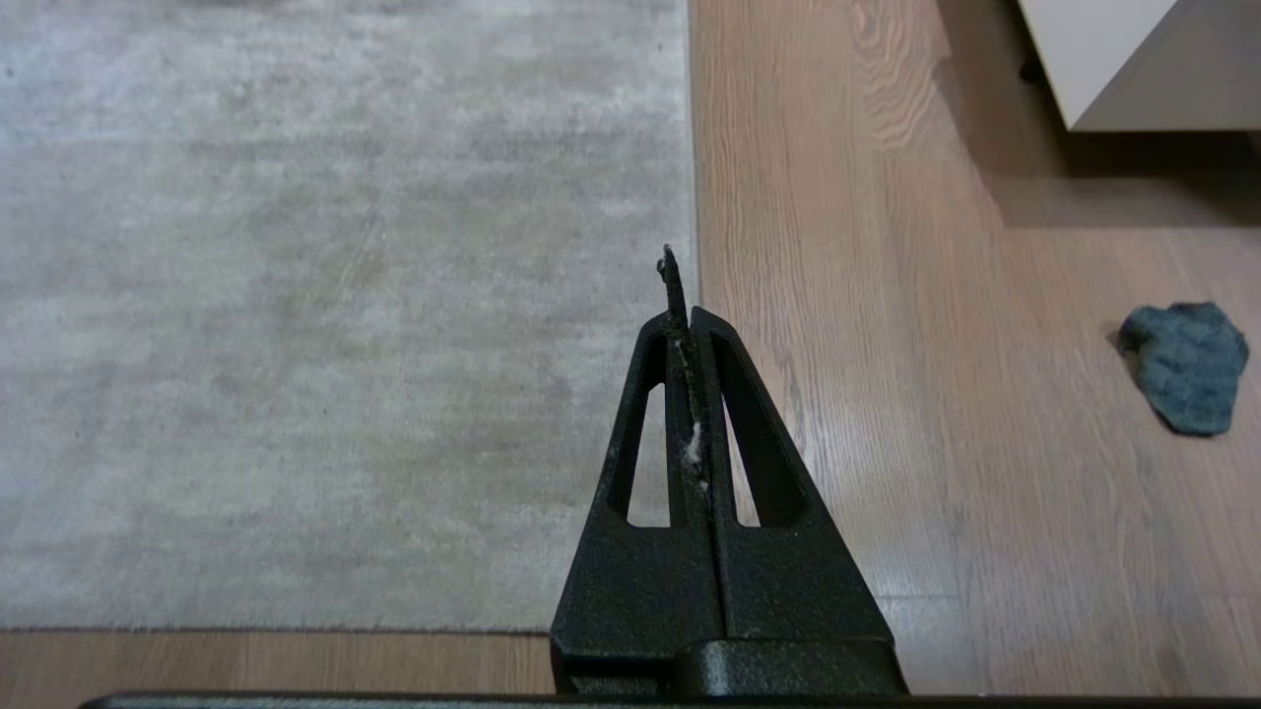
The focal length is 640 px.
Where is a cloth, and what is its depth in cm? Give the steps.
Location: (1187, 365)
Opposite edges: (1181, 302), (1186, 435)
Apparent size = √((1186 − 1181)² + (435 − 302)²) = 133 px
True size ≈ 16.1 cm
Distance from the camera = focal length × true size / apparent size = 640 × 16.1 / 133 = 77.5 cm
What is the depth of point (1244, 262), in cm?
84.0
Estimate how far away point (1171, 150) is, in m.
0.93
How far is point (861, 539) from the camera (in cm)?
70.1
